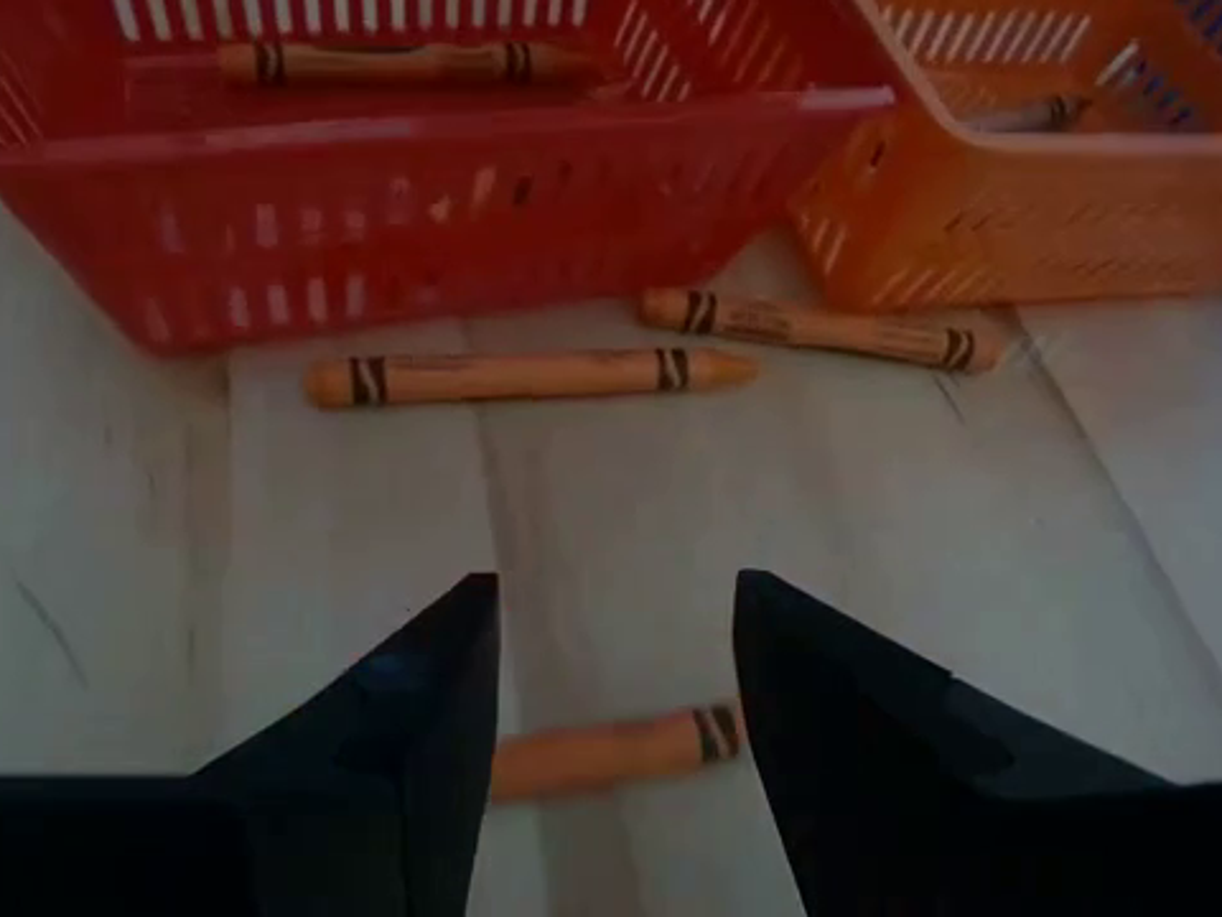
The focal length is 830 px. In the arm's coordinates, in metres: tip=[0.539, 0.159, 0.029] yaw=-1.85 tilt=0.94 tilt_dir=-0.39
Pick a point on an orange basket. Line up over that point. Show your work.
Orange basket: at (1179, 194)
Where the gripper would land: (574, 682)
Gap right in the picture: about 0.117 m
Gap up in the picture: about 0.091 m
Picture right, in the arm's axes = (cos(yaw), sin(yaw)) = (cos(-1.85), sin(-1.85)) = (-0.276, -0.961)
Picture up, in the arm's axes = (-sin(yaw), cos(yaw)) = (0.961, -0.276)
Move = gap right * picture right + gap up * picture up = 0.117 * (-0.276, -0.961) + 0.091 * (0.961, -0.276) = (0.055, -0.138) m
Goal = tip + move = (0.539, 0.159) + (0.055, -0.138) = (0.594, 0.021) m
Length of the move = sqrt(0.055^2 + (-0.138)^2) = 0.149 m
Already lined up (within 0.02 m)? 0.149 >= 0.02, so no
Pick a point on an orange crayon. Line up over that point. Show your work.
Orange crayon: at (268, 62)
Where the gripper would land: (574, 682)
Gap right in the picture: about -0.073 m
Gap up in the picture: about 0.139 m
Picture right, in the arm's axes = (cos(yaw), sin(yaw)) = (cos(-1.85), sin(-1.85)) = (-0.276, -0.961)
Picture up, in the arm's axes = (-sin(yaw), cos(yaw)) = (0.961, -0.276)
Move = gap right * picture right + gap up * picture up = -0.073 * (-0.276, -0.961) + 0.139 * (0.961, -0.276) = (0.154, 0.032) m
Goal = tip + move = (0.539, 0.159) + (0.154, 0.032) = (0.693, 0.191) m
Length of the move = sqrt(0.154^2 + 0.032^2) = 0.157 m
Already lined up (within 0.02 m)? 0.157 >= 0.02, so no
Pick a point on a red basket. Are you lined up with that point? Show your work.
Red basket: at (258, 215)
Where the gripper would land: (574, 682)
Gap right in the picture: about -0.056 m
Gap up in the picture: about 0.058 m
Picture right, in the arm's axes = (cos(yaw), sin(yaw)) = (cos(-1.85), sin(-1.85)) = (-0.276, -0.961)
Picture up, in the arm's axes = (-sin(yaw), cos(yaw)) = (0.961, -0.276)
Move = gap right * picture right + gap up * picture up = -0.056 * (-0.276, -0.961) + 0.058 * (0.961, -0.276) = (0.071, 0.038) m
Goal = tip + move = (0.539, 0.159) + (0.071, 0.038) = (0.610, 0.197) m
Length of the move = sqrt(0.071^2 + 0.038^2) = 0.081 m
Lined up (within 0.02 m)? 0.081 >= 0.02, so no
